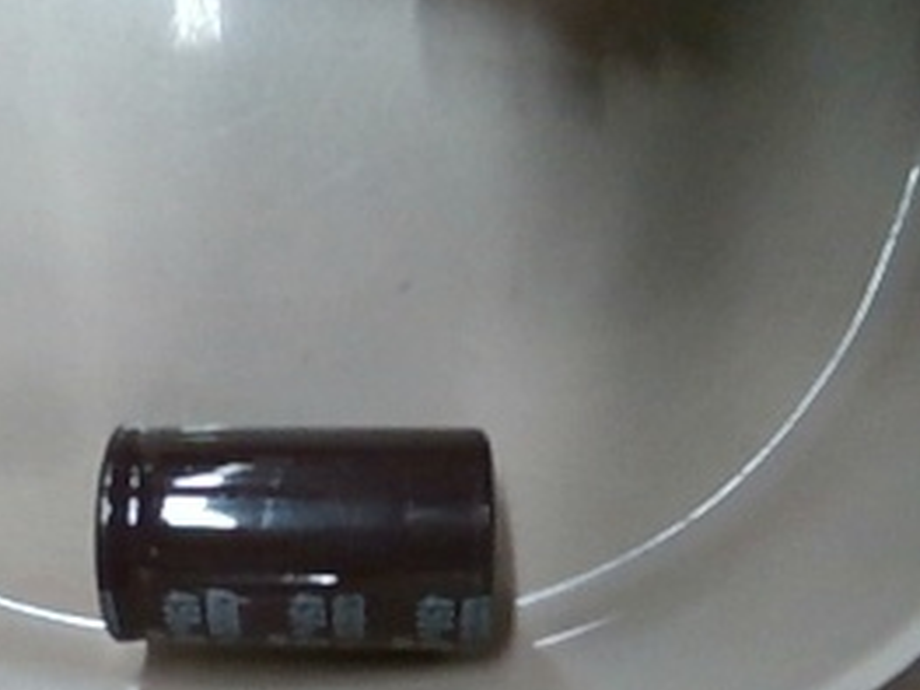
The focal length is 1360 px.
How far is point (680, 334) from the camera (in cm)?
18.4
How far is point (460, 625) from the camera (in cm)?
17.6
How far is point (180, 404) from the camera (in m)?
0.191
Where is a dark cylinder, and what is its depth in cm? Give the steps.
Pixel: (239, 541)
Edge pixels: (99, 541), (494, 541)
Apparent size = 494 - 99 = 395 px
Real size ≈ 5.1 cm
Depth = focal length · real size / apparent size = 1360 · 5.1 / 395 = 17.6 cm
